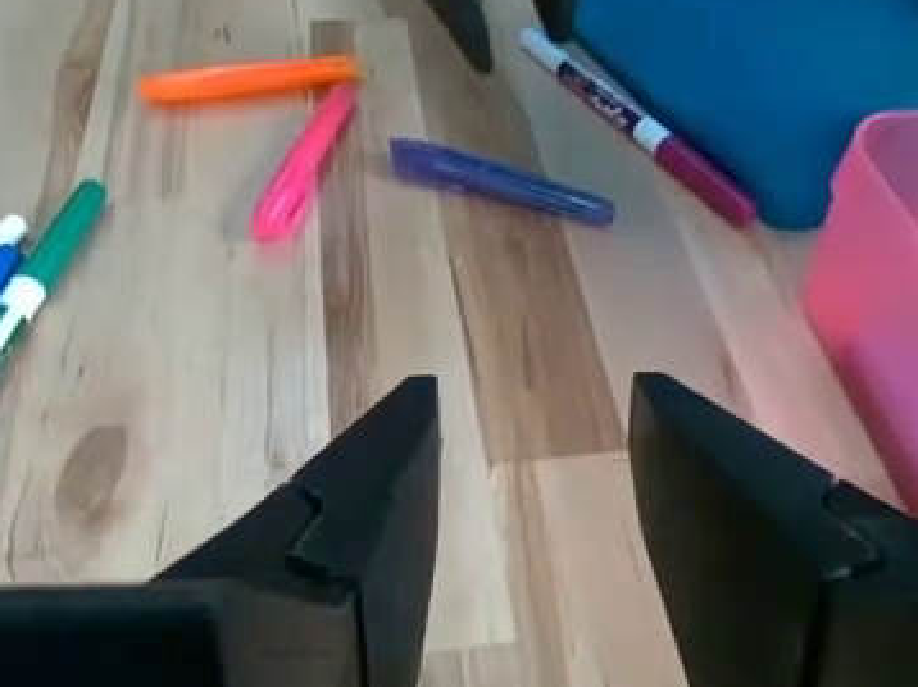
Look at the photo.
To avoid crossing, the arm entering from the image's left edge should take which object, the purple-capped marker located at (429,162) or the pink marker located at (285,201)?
The pink marker
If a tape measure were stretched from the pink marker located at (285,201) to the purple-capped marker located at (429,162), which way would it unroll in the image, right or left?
Right
